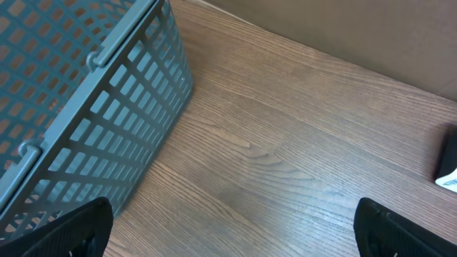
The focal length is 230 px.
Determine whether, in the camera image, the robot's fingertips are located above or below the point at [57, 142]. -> below
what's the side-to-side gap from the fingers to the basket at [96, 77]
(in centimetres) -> 12.7 centimetres to the left
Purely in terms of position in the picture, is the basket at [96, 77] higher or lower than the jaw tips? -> higher
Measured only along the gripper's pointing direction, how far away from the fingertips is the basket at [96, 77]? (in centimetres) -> approx. 14.8 centimetres
